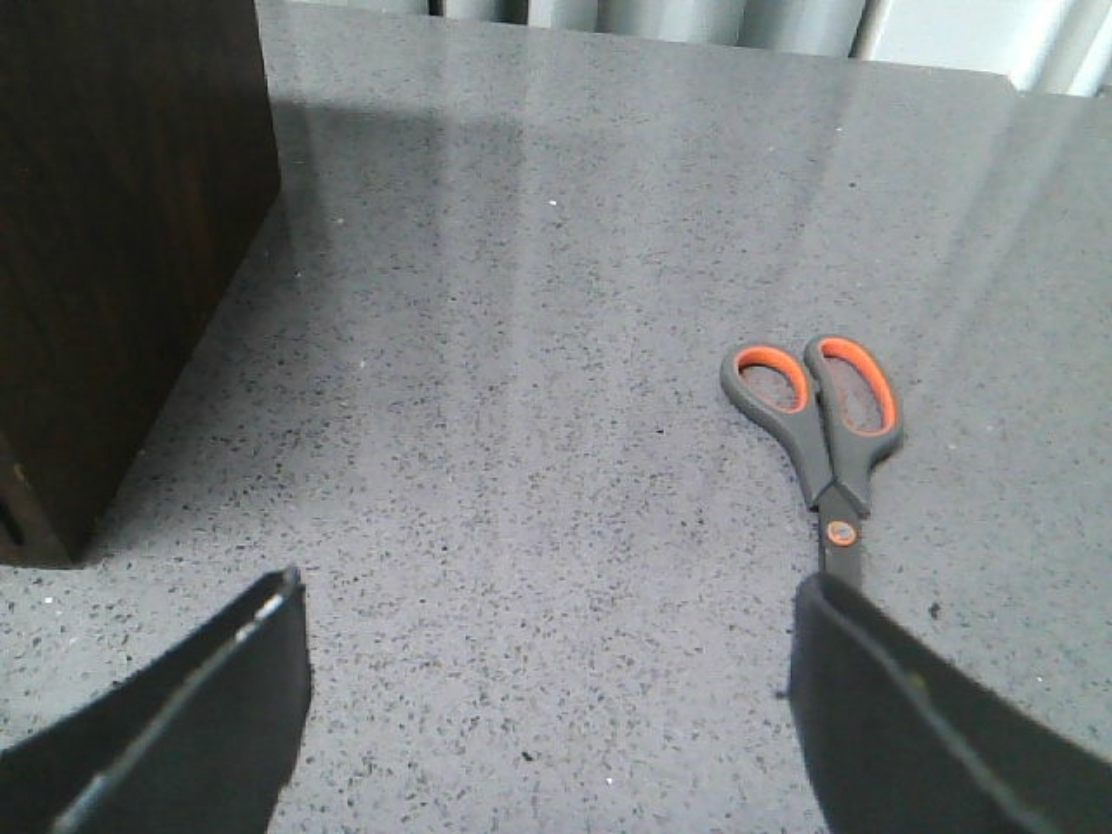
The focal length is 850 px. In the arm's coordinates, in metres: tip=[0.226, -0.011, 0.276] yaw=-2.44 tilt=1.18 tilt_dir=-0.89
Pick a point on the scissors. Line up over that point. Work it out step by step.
Scissors: at (831, 452)
Where the gripper would land: below the picture
Error right in the picture ≈ 0.120 m
Error up in the picture ≈ 0.181 m
Picture right, in the arm's axes = (cos(yaw), sin(yaw)) = (cos(-2.44), sin(-2.44)) = (-0.764, -0.645)
Picture up, in the arm's axes = (-sin(yaw), cos(yaw)) = (0.645, -0.764)
Move = error right · picture right + error up · picture up = 0.120 · (-0.764, -0.645) + 0.181 · (0.645, -0.764) = (0.025, -0.216) m
Target = tip + move = (0.226, -0.011) + (0.025, -0.216) = (0.251, -0.227) m
Length of the move = √(0.025² + (-0.216)²) = 0.217 m
Lined up before moving (within 0.02 m)? 0.217 ≥ 0.02, so no
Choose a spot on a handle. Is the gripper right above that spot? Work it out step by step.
Handle: at (796, 426)
Where the gripper would land: below the picture
Error right in the picture ≈ 0.107 m
Error up in the picture ≈ 0.192 m
Picture right, in the arm's axes = (cos(yaw), sin(yaw)) = (cos(-2.44), sin(-2.44)) = (-0.764, -0.645)
Picture up, in the arm's axes = (-sin(yaw), cos(yaw)) = (0.645, -0.764)
Move = error right · picture right + error up · picture up = 0.107 · (-0.764, -0.645) + 0.192 · (0.645, -0.764) = (0.042, -0.216) m
Target = tip + move = (0.226, -0.011) + (0.042, -0.216) = (0.268, -0.227) m
Length of the move = √(0.042² + (-0.216)²) = 0.220 m
Lined up (within 0.02 m)? 0.220 ≥ 0.02, so no
